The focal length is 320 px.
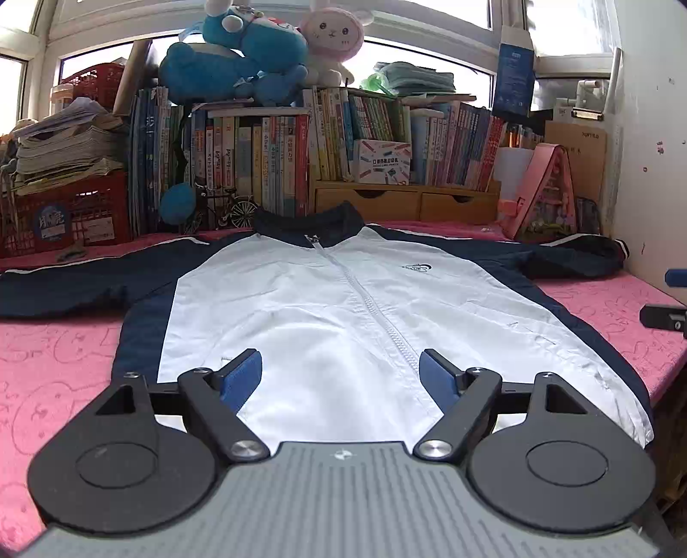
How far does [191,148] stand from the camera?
20.56 inches

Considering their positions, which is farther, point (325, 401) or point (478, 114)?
point (478, 114)

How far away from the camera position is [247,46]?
19.26 inches

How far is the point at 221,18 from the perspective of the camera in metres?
0.429

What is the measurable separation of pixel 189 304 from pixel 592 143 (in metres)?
0.889

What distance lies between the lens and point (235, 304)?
0.294 meters

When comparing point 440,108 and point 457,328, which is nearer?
point 457,328

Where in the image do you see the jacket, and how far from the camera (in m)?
[326, 318], 0.286 m

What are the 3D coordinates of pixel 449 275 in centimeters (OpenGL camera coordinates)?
(13.9, 0.1, -40.4)

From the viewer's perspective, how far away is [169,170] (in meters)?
0.510

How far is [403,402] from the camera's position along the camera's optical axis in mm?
192

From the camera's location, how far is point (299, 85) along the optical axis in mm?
592

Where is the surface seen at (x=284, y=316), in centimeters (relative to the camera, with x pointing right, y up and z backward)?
(-5.0, -3.5, -27.4)

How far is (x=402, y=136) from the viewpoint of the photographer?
2.251 feet

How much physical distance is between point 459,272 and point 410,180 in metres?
0.353

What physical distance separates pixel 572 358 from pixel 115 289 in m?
0.436

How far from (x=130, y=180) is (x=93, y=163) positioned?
87mm

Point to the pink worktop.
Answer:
(56,369)

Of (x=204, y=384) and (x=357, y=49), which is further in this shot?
(x=357, y=49)
